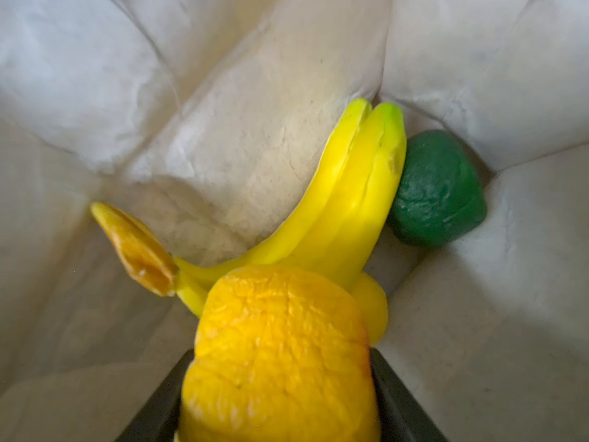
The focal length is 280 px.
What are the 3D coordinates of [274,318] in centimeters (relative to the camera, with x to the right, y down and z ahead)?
(-0.5, 2.4, 7.3)

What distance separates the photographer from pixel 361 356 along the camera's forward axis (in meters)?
0.076

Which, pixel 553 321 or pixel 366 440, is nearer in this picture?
pixel 366 440

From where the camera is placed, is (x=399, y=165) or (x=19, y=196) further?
(x=399, y=165)

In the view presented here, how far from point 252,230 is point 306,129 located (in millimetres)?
72

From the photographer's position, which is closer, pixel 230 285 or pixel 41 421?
pixel 230 285

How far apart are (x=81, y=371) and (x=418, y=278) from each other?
0.198 m

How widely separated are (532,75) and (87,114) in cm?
18.5

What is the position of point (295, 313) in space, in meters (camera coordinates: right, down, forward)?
(0.000, 0.023, 0.074)

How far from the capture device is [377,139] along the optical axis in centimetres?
15.3

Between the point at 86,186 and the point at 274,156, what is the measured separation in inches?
3.95

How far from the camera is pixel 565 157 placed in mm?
146

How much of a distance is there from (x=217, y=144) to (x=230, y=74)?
34 mm

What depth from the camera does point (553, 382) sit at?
0.393ft

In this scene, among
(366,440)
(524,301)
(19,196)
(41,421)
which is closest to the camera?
(366,440)

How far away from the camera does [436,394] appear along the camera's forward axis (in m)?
0.152

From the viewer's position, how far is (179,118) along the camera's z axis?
0.117 m

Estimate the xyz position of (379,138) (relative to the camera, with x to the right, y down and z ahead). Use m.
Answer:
(0.046, -0.043, 0.153)

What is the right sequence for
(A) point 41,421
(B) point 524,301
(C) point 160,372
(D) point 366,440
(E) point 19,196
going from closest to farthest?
(D) point 366,440, (E) point 19,196, (A) point 41,421, (B) point 524,301, (C) point 160,372

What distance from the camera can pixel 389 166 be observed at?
0.492ft

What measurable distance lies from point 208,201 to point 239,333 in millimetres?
96

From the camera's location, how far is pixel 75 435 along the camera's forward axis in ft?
0.446

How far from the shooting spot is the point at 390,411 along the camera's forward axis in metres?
0.067
